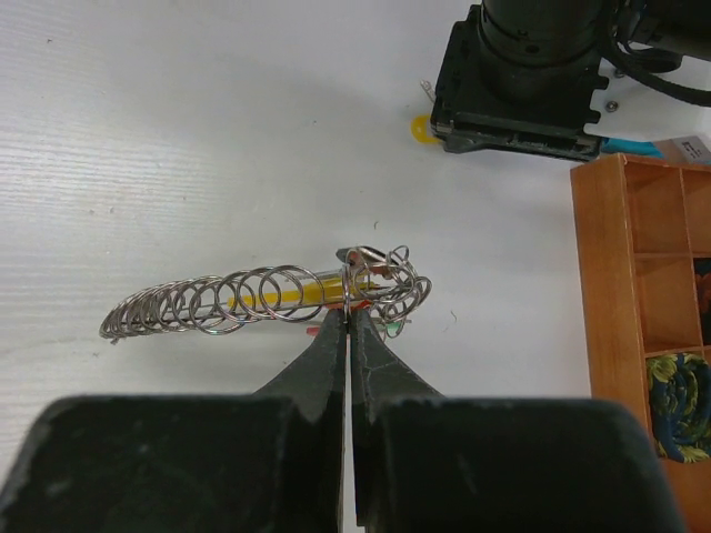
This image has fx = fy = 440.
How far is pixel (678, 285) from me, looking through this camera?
39.8cm or so.
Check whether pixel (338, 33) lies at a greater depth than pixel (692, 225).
no
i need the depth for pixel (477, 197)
Around 35.6cm.
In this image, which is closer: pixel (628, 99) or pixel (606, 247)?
The closer one is pixel (628, 99).
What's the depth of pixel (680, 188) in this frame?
Around 39.7cm.
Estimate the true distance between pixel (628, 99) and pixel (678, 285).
Roughly 25.4cm in a straight line.
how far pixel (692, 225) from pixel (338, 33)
Straight line: 40.9cm.
